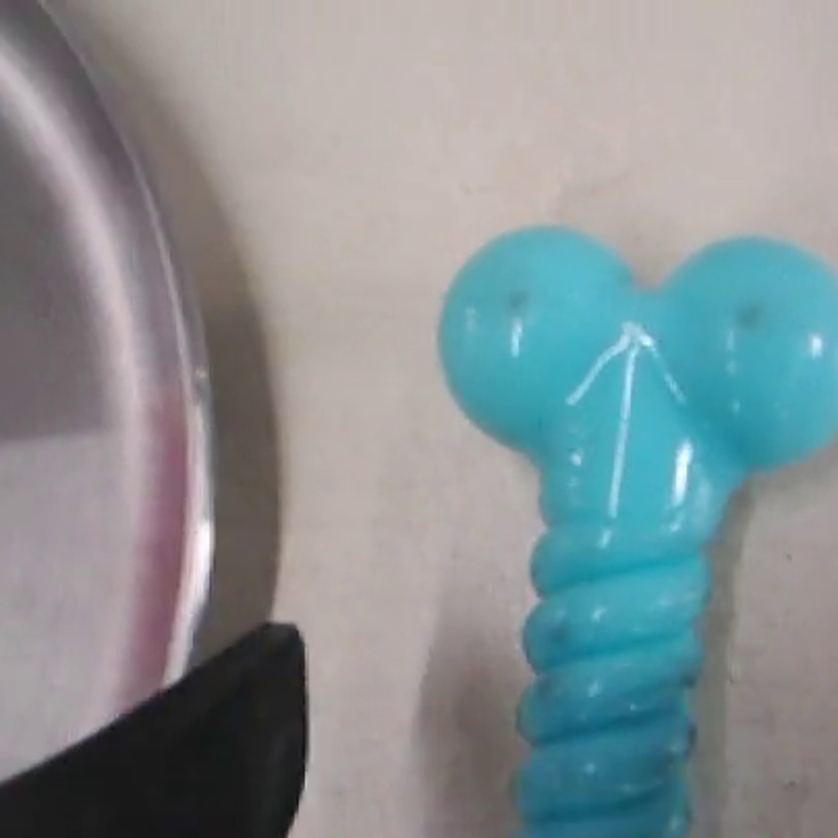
Should the hand be moved left or right to match up with the plate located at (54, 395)? Left
What vertical jog, in the end effector's frame, puts the fingertips in line with the plate? Round it. Up 2 cm
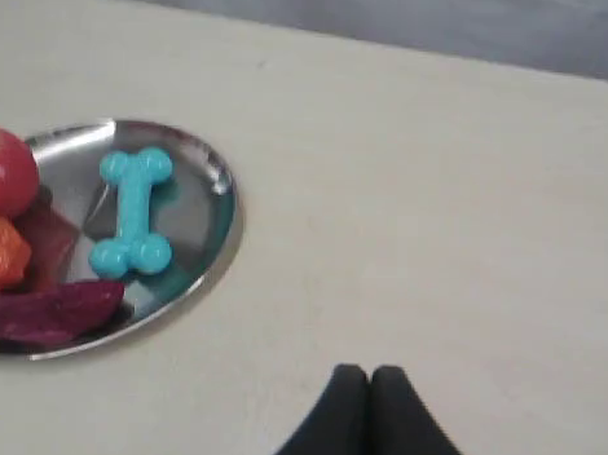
Should the hand be moved left or right to match up with the plate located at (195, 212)? Left
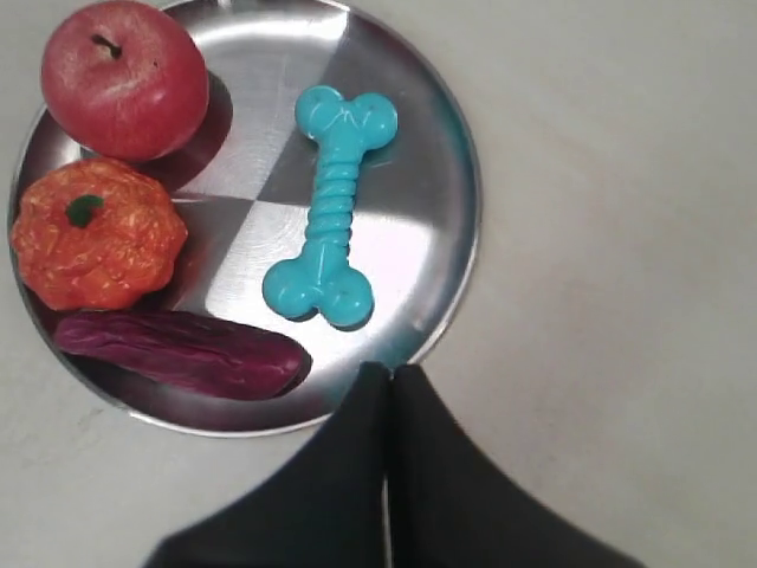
Should the hand be moved left or right to match up with the bone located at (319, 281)? Left
